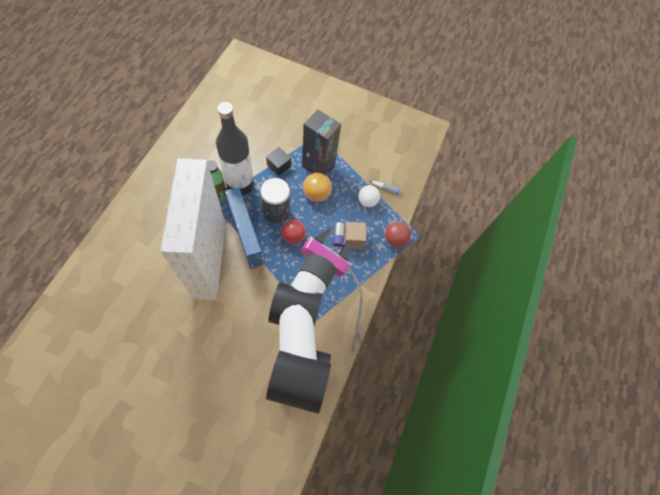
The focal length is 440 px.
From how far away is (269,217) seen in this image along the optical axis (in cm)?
114.1

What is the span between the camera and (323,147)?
1.104 meters

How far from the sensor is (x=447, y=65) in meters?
2.496

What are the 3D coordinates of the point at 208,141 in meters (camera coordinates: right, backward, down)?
(-0.345, -1.258, -0.301)

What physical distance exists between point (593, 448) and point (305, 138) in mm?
1636

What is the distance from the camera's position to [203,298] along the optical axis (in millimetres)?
1062

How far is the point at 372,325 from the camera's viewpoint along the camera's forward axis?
6.106 feet

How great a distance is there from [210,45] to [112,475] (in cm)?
219.0

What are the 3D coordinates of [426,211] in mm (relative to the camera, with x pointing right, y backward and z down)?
(456, -2105, -172)

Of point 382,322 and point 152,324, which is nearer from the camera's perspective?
point 152,324

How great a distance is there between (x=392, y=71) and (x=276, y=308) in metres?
1.963

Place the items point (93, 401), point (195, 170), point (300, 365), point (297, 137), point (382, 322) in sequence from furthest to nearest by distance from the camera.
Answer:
point (382, 322)
point (297, 137)
point (93, 401)
point (195, 170)
point (300, 365)

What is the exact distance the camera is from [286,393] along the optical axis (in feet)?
2.387

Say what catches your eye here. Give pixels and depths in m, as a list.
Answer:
- can (275, 200): 1.072 m
- bottle (217, 179): 1.095 m
- ball (369, 196): 1.164 m
- box (320, 143): 1.096 m

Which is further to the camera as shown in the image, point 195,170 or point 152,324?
point 152,324

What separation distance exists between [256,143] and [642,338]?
1836 millimetres

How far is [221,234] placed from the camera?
1.092 metres

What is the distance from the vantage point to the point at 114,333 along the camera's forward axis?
102.4cm
